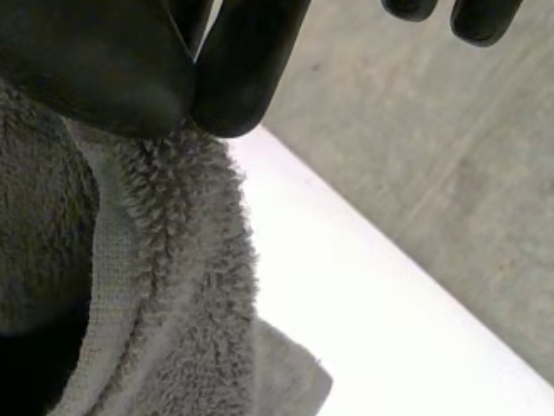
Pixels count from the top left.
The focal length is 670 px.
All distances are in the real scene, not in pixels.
The straight-line distance between the point at (388, 317) and the point at (529, 381) is 16 centimetres.
Between the point at (388, 317) and the point at (388, 44), the one more in the foreground is the point at (388, 317).
The z-distance from the camera to the point at (327, 251) is 63 centimetres.
The point at (327, 251) lies at a distance from the point at (388, 44) of about 28 centimetres.
In this photo, of the point at (529, 381) and the point at (362, 68), the one closer to the camera is the point at (529, 381).
